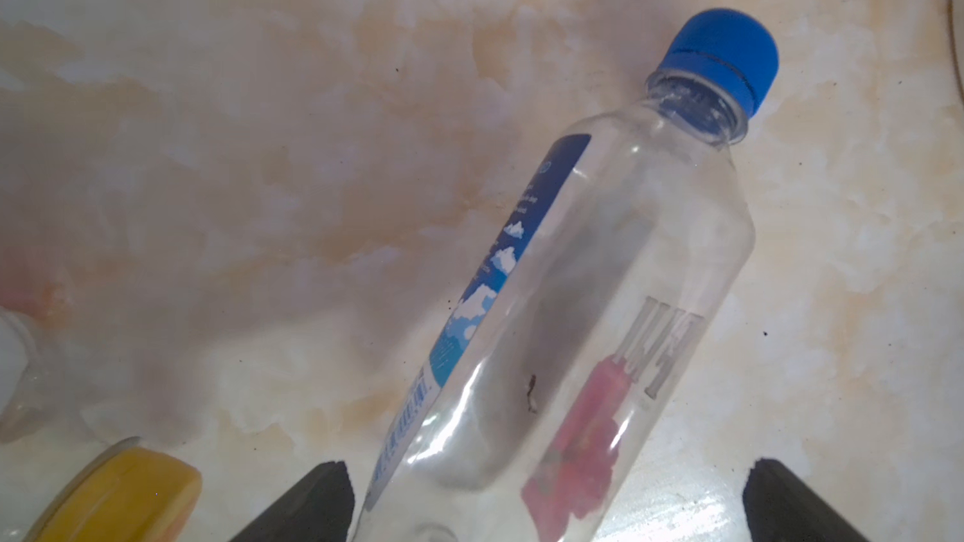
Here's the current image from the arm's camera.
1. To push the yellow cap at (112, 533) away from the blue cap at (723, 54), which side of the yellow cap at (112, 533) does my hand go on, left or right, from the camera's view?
Right
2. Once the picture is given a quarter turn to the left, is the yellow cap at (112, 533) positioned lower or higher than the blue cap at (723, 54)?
Lower
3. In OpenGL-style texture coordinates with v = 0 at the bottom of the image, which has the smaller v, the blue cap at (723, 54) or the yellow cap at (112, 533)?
The yellow cap
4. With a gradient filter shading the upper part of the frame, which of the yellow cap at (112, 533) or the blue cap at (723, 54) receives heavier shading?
The blue cap
